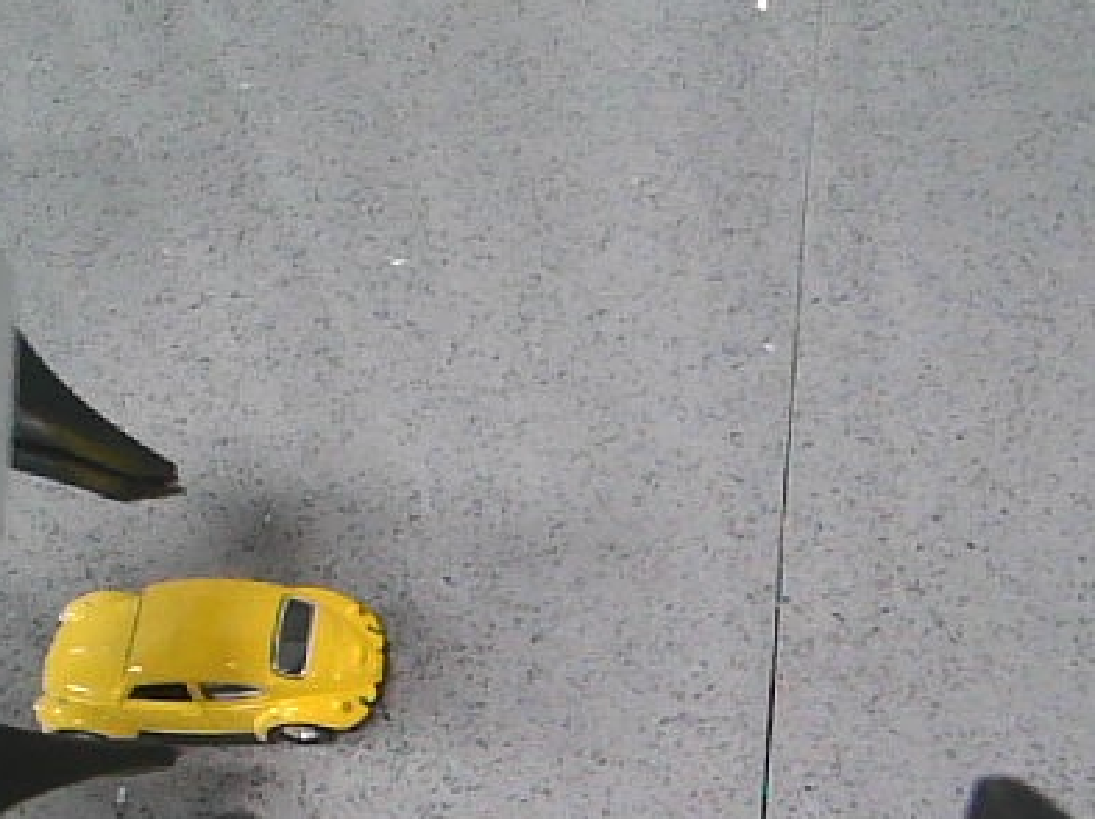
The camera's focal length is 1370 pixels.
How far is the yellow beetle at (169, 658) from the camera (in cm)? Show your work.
True size ≈ 10.3 cm
Edge pixels: (47, 655), (384, 664)
Size in the image = √((384 − 47)² + (664 − 655)²) = 337 px
Distance from the camera = focal length × true size / size in the image = 1370 × 10.3 / 337 = 41.9 cm
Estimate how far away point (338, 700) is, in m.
0.413
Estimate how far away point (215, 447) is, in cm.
49.2
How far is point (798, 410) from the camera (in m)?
0.474
